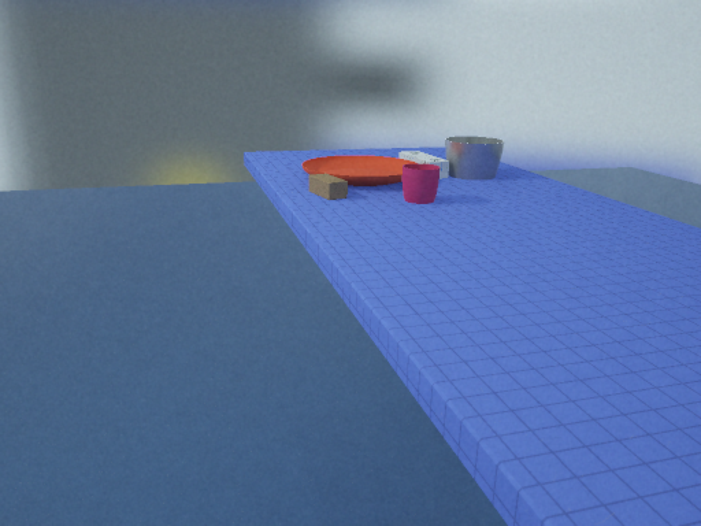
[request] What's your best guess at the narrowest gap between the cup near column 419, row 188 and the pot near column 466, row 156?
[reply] 0.16 m.
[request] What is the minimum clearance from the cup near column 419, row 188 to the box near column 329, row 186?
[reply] 0.08 m.
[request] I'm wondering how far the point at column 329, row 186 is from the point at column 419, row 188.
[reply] 0.13 m.
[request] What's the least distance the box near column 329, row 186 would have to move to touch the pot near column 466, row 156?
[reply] 0.25 m.
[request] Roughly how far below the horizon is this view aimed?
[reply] 19 degrees.
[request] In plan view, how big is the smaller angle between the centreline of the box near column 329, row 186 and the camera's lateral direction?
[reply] 60 degrees.
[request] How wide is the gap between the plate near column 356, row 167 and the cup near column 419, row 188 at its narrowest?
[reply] 0.05 m.
